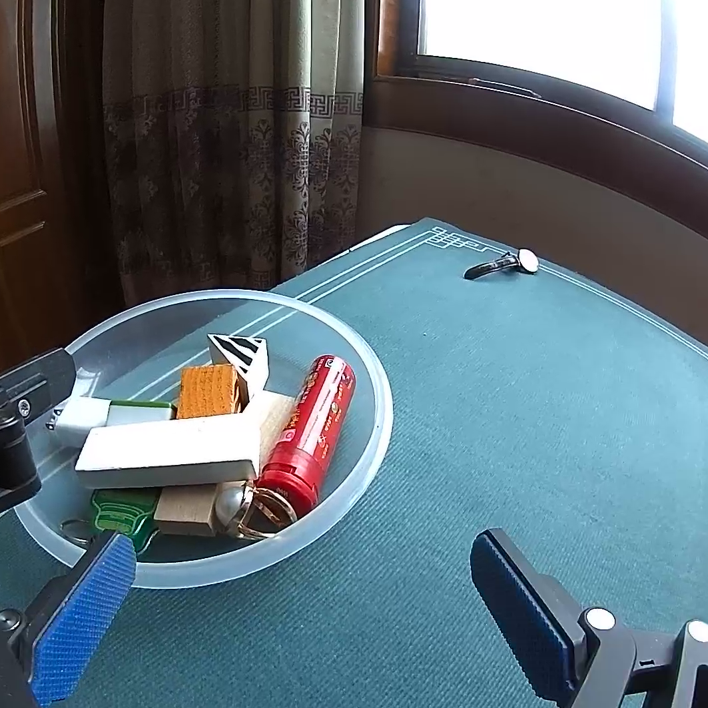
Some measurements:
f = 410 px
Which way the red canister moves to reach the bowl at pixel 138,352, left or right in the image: left.
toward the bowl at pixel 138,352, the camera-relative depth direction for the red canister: farther
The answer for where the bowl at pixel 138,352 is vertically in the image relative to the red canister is up.
